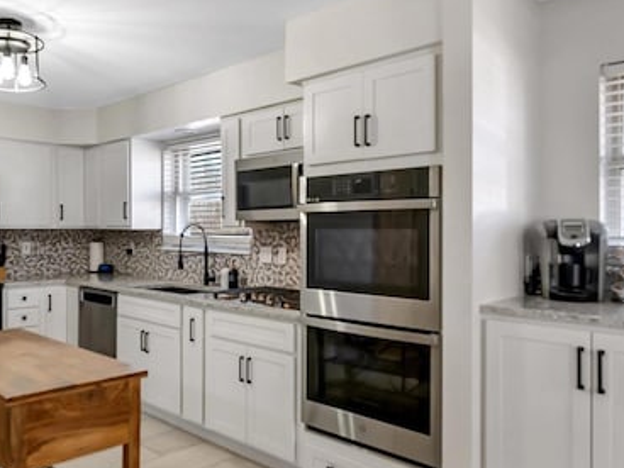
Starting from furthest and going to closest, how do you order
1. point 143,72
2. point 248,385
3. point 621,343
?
point 143,72 → point 248,385 → point 621,343

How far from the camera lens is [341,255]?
2685 millimetres

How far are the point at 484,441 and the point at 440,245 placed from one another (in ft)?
2.65

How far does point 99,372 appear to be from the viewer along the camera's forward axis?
1892mm

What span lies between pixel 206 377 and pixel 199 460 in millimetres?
482

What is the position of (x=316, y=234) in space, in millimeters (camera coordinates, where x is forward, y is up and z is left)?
(2801, -3, -13)

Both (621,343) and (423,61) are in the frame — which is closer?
(621,343)

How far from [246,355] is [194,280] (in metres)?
1.50

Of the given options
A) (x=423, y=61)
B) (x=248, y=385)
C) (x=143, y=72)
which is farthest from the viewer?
(x=143, y=72)

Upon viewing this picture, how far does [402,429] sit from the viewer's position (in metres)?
2.48

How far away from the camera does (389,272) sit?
2.52 m

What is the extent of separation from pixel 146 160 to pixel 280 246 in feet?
5.30

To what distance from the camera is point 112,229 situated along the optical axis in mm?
5046

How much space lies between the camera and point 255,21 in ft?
9.71

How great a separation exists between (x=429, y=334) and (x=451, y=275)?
27 cm

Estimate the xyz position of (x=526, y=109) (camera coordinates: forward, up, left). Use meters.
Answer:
(2.71, 0.58, -0.99)

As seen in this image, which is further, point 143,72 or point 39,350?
point 143,72

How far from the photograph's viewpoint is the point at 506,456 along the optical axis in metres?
2.29

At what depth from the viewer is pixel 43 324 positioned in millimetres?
4557

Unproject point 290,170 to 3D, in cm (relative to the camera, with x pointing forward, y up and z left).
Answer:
(326, 37, 13)

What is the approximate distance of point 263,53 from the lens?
3.48 metres

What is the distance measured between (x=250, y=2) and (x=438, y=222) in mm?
1416

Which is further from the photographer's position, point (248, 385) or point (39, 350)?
point (248, 385)
